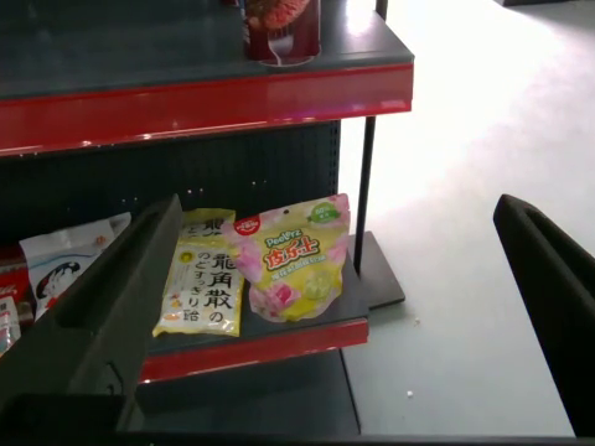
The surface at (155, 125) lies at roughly 32.5 centimetres from the camera.
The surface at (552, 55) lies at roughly 243.9 centimetres from the camera.
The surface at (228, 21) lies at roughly 41.5 centimetres from the camera.
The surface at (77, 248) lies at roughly 69.3 centimetres from the camera.
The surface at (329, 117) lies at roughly 34.5 centimetres from the camera.
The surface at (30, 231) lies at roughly 78.7 centimetres from the camera.
